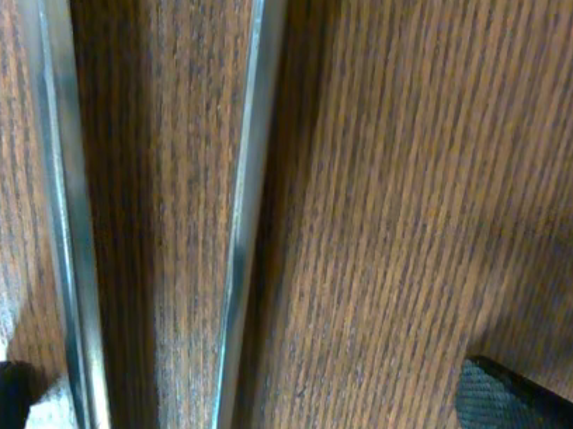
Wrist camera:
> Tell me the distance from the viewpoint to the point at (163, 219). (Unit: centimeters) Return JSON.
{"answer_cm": 8.4}
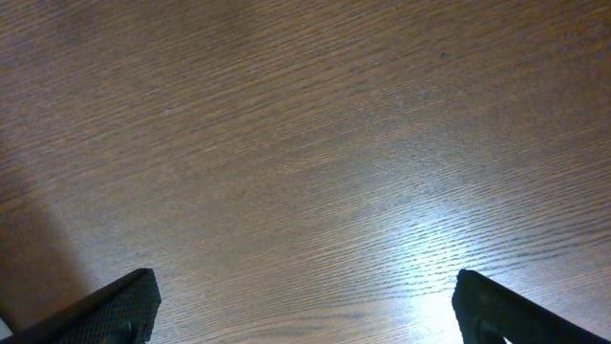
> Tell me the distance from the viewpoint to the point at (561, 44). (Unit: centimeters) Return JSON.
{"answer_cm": 19.4}
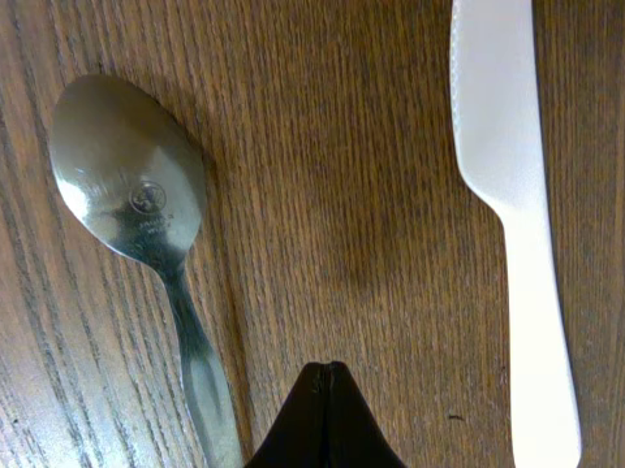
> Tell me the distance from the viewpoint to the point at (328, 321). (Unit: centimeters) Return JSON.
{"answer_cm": 11.6}
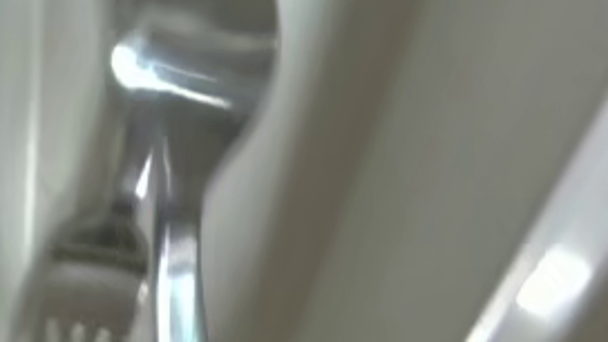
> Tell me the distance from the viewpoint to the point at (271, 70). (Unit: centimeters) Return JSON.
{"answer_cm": 14.9}
